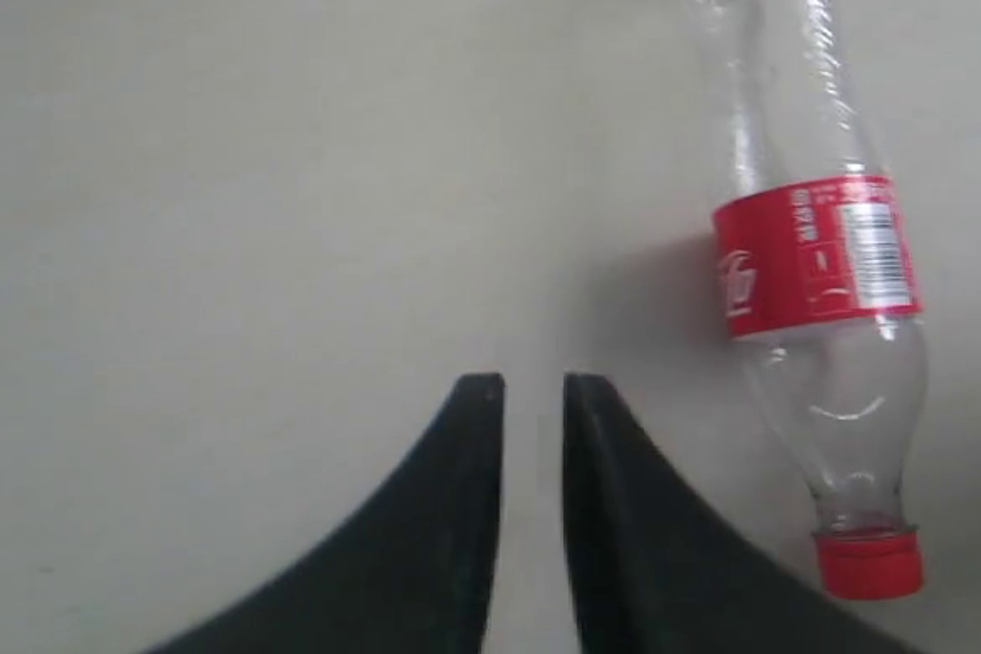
Query: Checking: how far is the red label from my camera right now? Tell me briefly.
Result: About 262 mm from the camera.
Query: Tell me how to nudge the arm so it's aiming right at the red cap. Use a full sentence.
Result: Move 103 mm right and 116 mm down to align with the red cap.
Query: left or right of the jaws: the bottle
Tell me briefly.
Result: Right!
Query: Left or right: where is the red label relative to the jaws? Tell me briefly.
Result: Pretty sure it's right.
Query: gripper pushed 140 mm where it points... still short of the red cap?
Result: No.
Query: Project the fingertip-to-bottle vector onto the approach axis: how long is it? Tell me briefly.
Result: Something like 131 mm.
